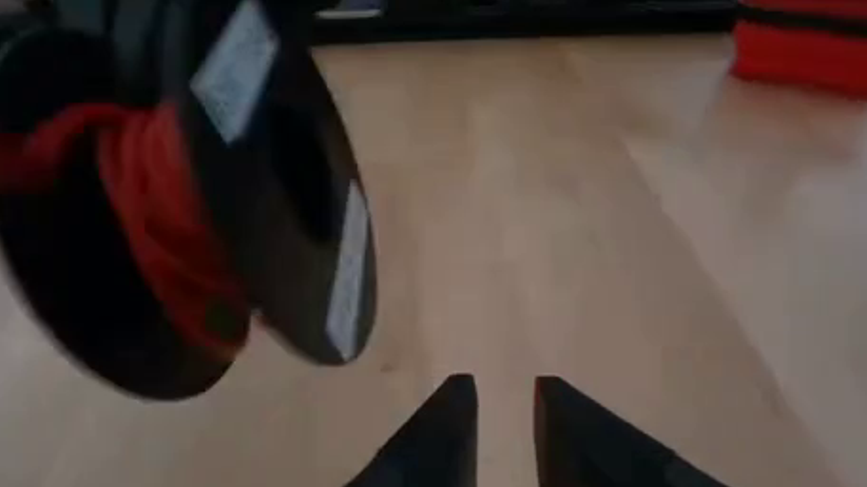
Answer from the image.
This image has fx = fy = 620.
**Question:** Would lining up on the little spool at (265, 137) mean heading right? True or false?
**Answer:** False.

